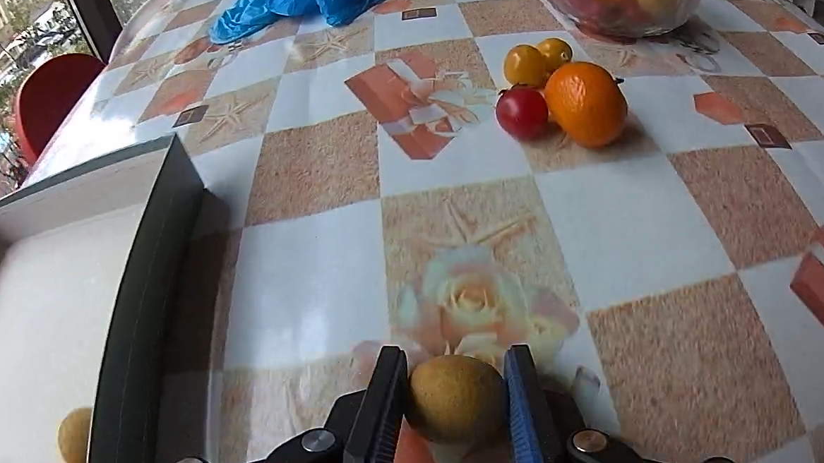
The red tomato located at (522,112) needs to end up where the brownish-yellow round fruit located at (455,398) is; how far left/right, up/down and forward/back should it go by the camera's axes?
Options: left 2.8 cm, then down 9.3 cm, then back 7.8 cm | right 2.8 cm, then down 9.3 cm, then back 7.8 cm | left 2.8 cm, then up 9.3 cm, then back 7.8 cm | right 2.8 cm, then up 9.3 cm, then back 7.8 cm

left 2.8 cm, then down 9.3 cm, then back 7.8 cm

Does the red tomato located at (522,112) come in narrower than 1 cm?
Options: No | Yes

No

